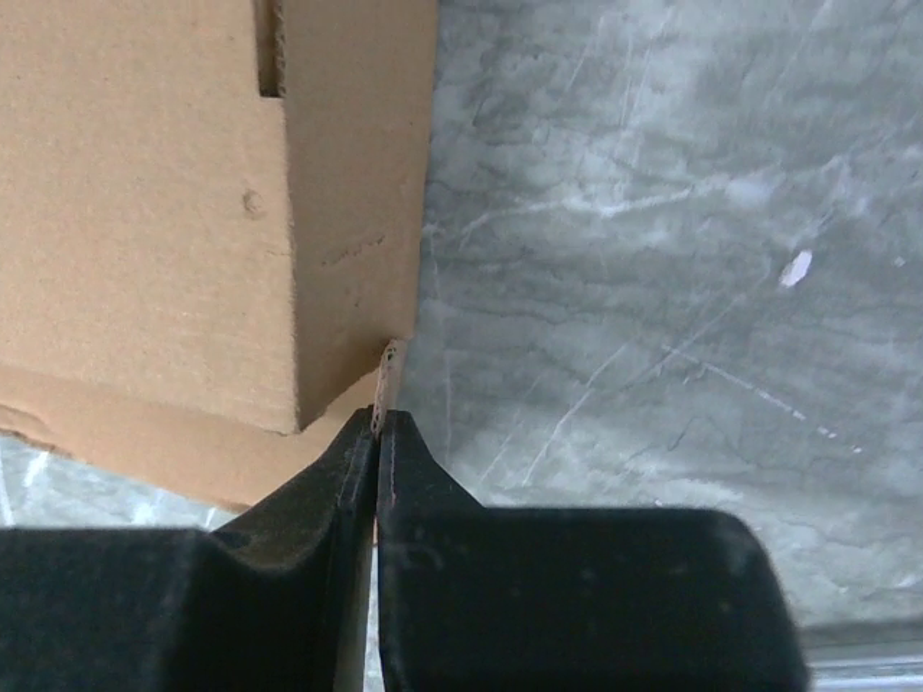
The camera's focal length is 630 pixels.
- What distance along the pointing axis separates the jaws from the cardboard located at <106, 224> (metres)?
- Around 0.012 metres to go.
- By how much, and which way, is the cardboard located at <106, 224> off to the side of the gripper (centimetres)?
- Estimate: 5.2 centimetres left.
